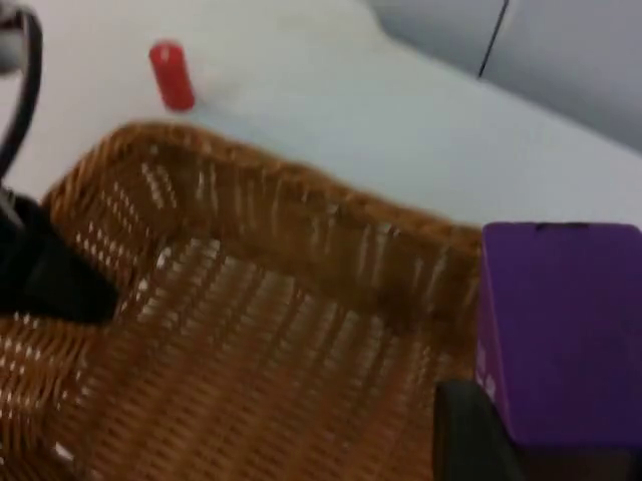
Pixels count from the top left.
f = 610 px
pixel (x=343, y=432) depth from viewpoint (inches): 15.8
pixel (x=438, y=43) z distance from camera (inches): 24.9
more distant of pixel (x=112, y=379) / pixel (x=93, y=31): pixel (x=93, y=31)
